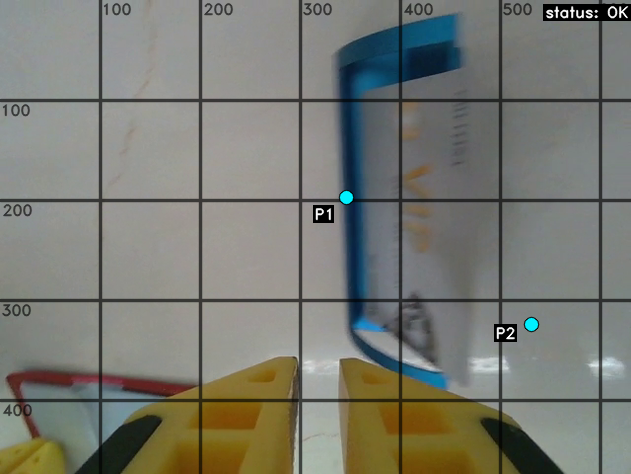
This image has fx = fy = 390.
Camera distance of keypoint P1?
approximately 0.149 m

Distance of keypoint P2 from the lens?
approximately 0.150 m

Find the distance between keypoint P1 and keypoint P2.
approximately 0.088 m

